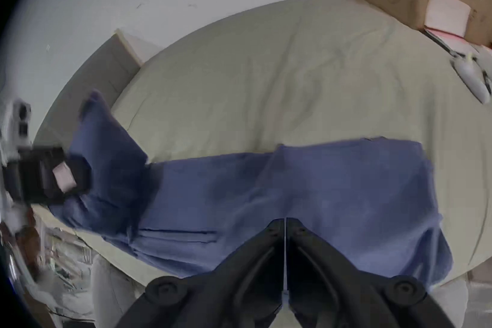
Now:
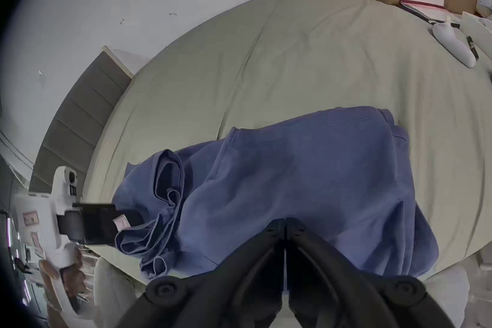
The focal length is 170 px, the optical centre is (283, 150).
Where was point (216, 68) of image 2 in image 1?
[244, 72]
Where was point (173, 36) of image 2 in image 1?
[190, 30]
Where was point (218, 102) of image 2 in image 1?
[250, 110]
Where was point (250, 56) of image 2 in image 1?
[283, 66]
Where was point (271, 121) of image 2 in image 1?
[311, 139]
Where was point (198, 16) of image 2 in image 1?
[219, 13]
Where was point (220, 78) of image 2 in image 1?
[250, 84]
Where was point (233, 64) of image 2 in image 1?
[264, 70]
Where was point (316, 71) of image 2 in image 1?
[353, 94]
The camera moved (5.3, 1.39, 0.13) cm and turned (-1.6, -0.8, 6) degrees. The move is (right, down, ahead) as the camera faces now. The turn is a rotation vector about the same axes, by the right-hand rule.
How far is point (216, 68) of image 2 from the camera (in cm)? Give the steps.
In image 1: (244, 72)
Lens distortion: too large to triangulate
Depth ≈ 33.5 cm
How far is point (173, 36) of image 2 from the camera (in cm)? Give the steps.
In image 1: (190, 30)
Lens distortion: too large to triangulate
Depth ≈ 78.7 cm
